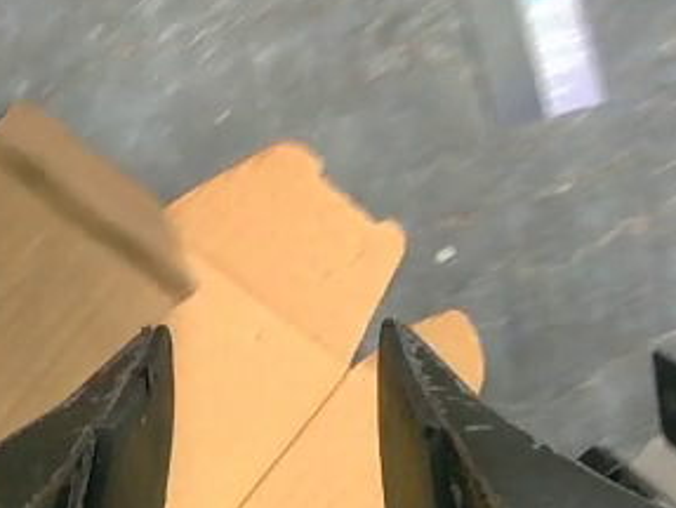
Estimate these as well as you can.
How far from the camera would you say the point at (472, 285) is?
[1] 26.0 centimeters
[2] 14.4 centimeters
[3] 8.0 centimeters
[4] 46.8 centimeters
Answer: 4
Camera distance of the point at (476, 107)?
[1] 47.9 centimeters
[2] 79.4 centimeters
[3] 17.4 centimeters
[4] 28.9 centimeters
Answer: 1
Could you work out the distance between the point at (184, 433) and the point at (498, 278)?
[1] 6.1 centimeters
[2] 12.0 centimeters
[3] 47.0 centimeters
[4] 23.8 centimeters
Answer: 4
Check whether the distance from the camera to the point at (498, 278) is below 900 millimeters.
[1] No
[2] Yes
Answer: 2
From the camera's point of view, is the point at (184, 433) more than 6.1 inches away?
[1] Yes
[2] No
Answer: 1
